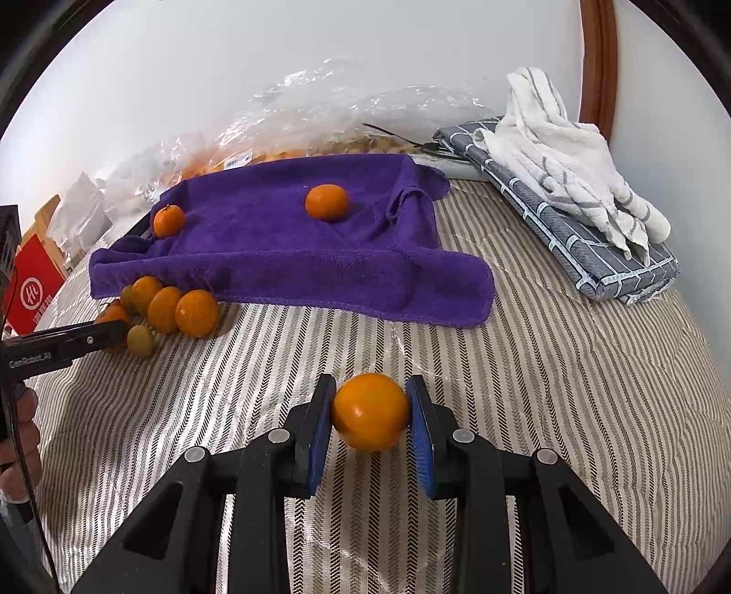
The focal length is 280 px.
Given the point at column 141, row 232 and the point at column 187, row 107, the farther one from the lens is the point at column 187, row 107.
Along the camera's viewing axis, the point at column 365, row 167 is 29.3 centimeters out.
The point at column 274, row 391 lies at roughly 14.2 centimeters from the camera.
The z-distance from the camera to the point at column 288, row 442 is 7.2 centimeters.
Looking through the camera, the point at column 556, row 263 is about 20.3 centimeters away.
